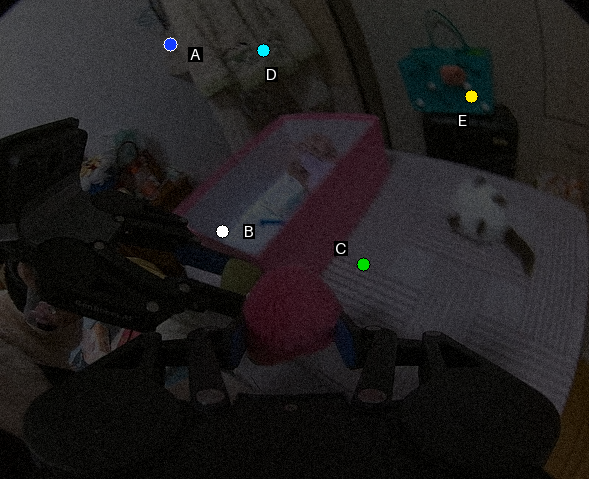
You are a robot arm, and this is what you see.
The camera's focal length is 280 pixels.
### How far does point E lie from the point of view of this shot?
0.588 metres from the camera.

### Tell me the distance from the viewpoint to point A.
Looks like 0.993 metres.

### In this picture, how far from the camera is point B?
Depth: 0.449 metres.

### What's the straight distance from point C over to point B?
Around 0.241 metres.

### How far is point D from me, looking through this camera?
It's roughly 0.830 metres from the lens.

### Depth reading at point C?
About 0.333 metres from the camera.

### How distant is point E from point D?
About 0.754 metres.

